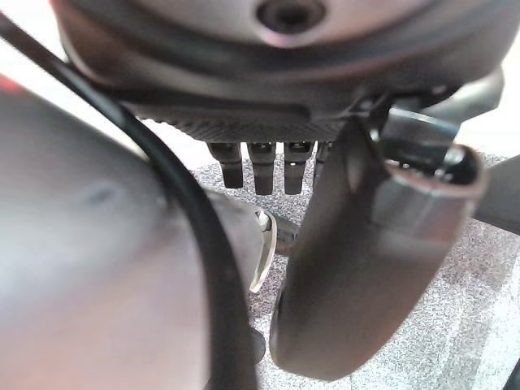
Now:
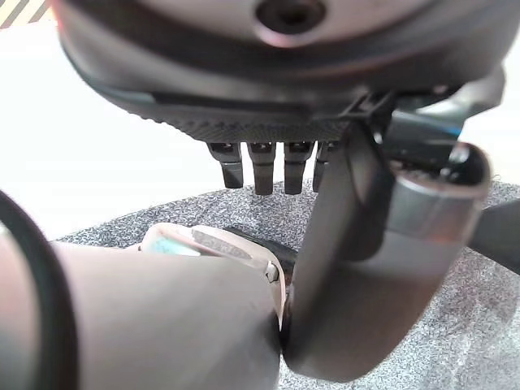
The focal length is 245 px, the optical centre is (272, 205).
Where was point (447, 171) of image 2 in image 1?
on the gripper
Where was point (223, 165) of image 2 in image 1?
on the gripper
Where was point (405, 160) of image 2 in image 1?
on the gripper
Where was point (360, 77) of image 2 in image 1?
on the gripper
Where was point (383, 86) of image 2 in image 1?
on the gripper
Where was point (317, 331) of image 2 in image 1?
on the gripper
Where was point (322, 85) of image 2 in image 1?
on the gripper
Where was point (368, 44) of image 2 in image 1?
on the gripper
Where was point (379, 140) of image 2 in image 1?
on the gripper
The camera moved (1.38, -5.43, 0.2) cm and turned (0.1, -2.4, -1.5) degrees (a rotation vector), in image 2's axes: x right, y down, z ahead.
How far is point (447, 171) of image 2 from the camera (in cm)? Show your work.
Same point in image 1: it moves with the camera, so can't triangulate
Estimated depth ≈ 5.4 cm
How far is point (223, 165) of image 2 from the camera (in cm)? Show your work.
Same point in image 1: it moves with the camera, so can't triangulate
Estimated depth ≈ 14.9 cm
